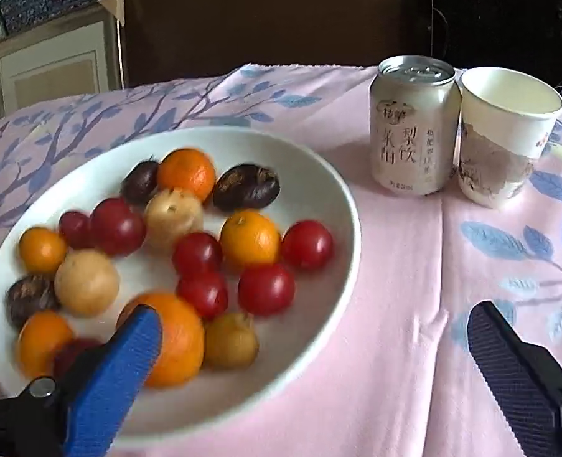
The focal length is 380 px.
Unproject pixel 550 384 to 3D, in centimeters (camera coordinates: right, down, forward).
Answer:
(5.8, 3.6, 6.4)

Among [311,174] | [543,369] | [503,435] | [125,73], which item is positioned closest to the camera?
[543,369]

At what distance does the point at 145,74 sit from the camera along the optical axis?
1050 millimetres

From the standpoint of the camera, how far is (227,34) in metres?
0.951

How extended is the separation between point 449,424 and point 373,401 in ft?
0.128

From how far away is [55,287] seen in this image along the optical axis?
206mm

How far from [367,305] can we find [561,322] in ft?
0.376

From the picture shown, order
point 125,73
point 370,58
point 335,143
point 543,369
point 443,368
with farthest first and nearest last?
point 125,73 → point 370,58 → point 335,143 → point 443,368 → point 543,369

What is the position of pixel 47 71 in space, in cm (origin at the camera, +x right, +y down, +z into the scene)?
(-79.1, -49.5, 102.6)

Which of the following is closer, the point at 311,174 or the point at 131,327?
the point at 131,327

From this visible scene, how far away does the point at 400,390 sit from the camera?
170mm

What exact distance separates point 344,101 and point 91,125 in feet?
1.012

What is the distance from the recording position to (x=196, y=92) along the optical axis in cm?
42.8

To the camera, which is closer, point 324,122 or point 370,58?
point 324,122

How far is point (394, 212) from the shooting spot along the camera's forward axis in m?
0.263

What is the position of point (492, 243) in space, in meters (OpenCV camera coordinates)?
(0.136, 0.011, 0.222)

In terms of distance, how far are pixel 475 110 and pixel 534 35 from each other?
2.646 feet

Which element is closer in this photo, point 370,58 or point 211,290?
point 211,290

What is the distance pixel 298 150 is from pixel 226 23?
0.844m

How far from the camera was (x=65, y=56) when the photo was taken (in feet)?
3.266

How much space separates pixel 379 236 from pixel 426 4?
0.849 m

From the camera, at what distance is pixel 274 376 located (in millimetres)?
155

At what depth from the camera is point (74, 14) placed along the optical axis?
0.925 m
